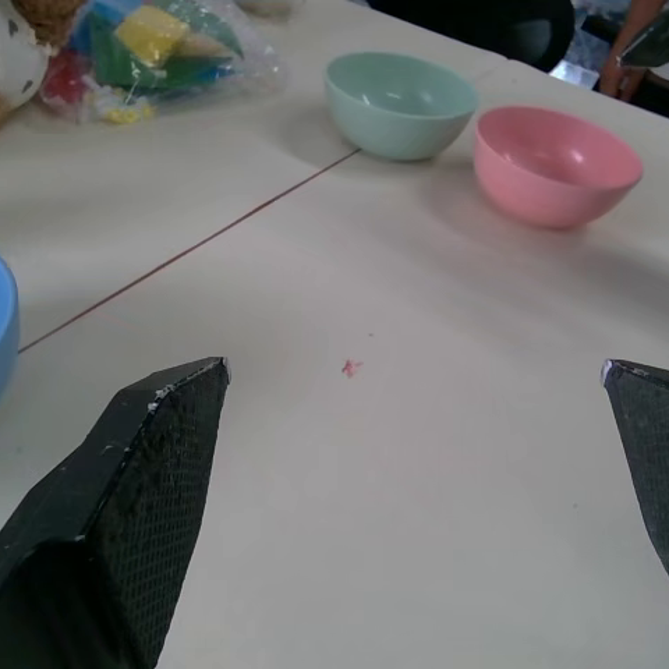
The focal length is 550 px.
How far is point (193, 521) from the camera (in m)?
0.082
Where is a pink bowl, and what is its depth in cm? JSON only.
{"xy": [556, 162], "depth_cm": 44.8}
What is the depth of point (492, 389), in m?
0.288
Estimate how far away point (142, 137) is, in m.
0.410
